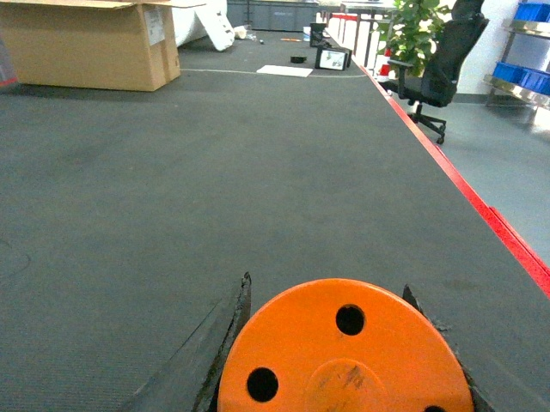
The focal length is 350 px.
Estimate depth: the spot at pixel 161,329.
Answer:
36.1 centimetres.
Range to the spot at pixel 146,301?
Answer:
39.0 centimetres.
From the camera's point of view, is the round orange cap at 344,361 more than 3.8 centimetres away? Return a boolean.
Answer:
True
Would the spot at pixel 344,76 be more than 97 centimetres from the camera in this shot? Return a boolean.
Answer:
True
